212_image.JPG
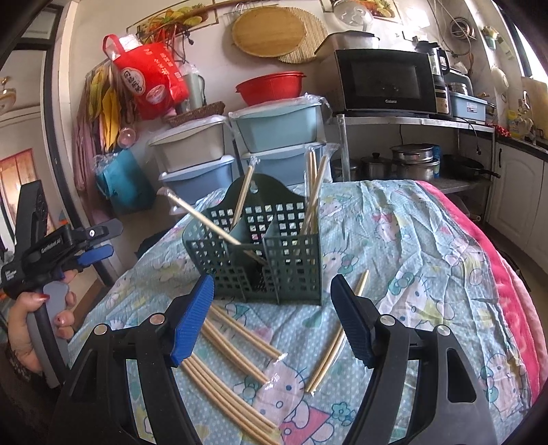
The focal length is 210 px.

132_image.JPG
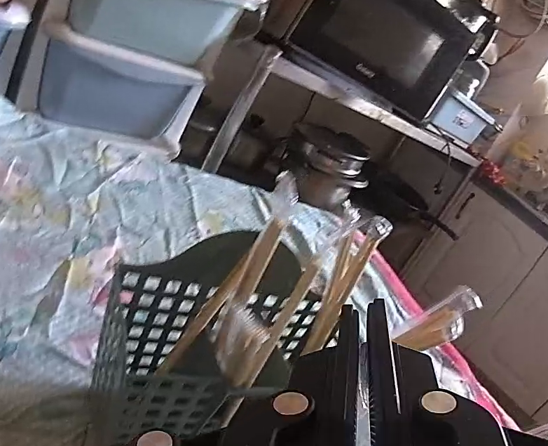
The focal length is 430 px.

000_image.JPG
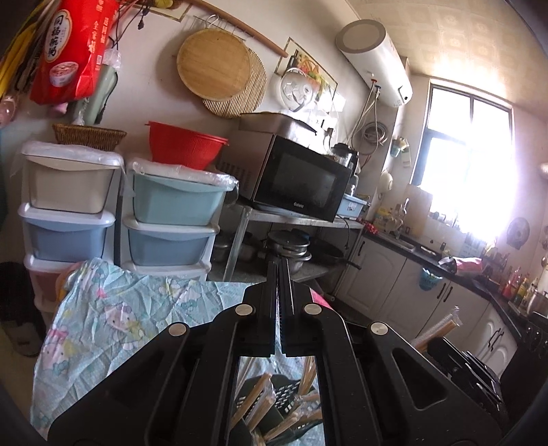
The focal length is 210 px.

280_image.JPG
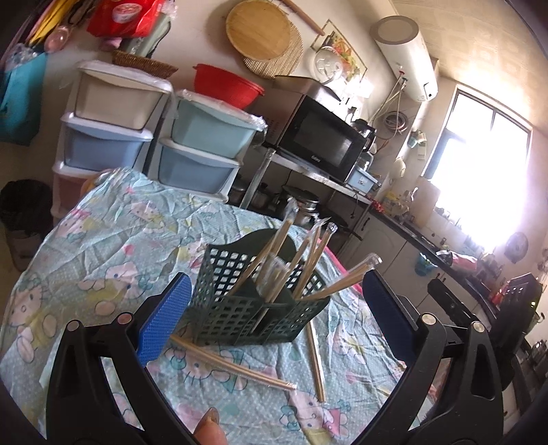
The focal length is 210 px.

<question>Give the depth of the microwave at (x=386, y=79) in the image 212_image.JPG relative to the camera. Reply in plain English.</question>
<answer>The camera is 21.5 inches from the microwave at (x=386, y=79) in the image 212_image.JPG.</answer>
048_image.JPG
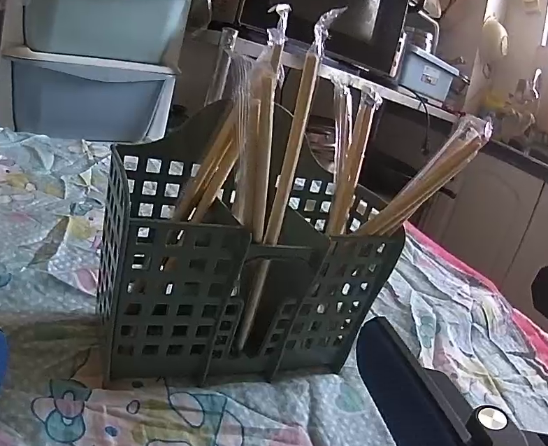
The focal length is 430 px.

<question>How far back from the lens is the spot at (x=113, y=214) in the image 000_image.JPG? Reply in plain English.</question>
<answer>19.5 inches.</answer>
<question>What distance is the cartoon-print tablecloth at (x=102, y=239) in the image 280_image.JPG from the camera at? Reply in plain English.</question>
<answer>11.0 inches, roughly.</answer>
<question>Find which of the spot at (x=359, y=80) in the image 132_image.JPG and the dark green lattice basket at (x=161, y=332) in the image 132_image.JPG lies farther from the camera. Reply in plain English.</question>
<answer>The spot at (x=359, y=80) in the image 132_image.JPG, it's more distant.</answer>
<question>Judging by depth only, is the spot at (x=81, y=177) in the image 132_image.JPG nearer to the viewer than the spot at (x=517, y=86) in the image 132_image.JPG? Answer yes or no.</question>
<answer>Yes</answer>
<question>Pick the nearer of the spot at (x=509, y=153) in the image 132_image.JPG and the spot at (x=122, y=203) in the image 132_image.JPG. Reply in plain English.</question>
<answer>That's the spot at (x=122, y=203) in the image 132_image.JPG.</answer>
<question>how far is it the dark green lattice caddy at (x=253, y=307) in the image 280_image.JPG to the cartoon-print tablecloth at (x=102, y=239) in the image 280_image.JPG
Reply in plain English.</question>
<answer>Around 11.4 inches, point to point.</answer>
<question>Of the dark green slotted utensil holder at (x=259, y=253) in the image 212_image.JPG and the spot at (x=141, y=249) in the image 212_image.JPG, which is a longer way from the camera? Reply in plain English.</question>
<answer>The spot at (x=141, y=249) in the image 212_image.JPG, I'd say.</answer>
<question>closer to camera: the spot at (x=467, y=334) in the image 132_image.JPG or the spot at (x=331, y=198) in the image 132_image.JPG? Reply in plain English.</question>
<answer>The spot at (x=331, y=198) in the image 132_image.JPG is the nearer one.</answer>
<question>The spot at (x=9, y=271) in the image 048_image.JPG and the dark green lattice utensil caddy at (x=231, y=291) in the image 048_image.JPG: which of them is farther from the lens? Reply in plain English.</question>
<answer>The farther one is the spot at (x=9, y=271) in the image 048_image.JPG.</answer>
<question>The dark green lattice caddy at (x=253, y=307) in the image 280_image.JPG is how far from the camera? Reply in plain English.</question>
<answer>Depth: 9.1 inches.</answer>
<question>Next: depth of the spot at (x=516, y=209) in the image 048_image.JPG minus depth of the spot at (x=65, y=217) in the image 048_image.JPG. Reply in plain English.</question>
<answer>42.4 inches, approximately.</answer>
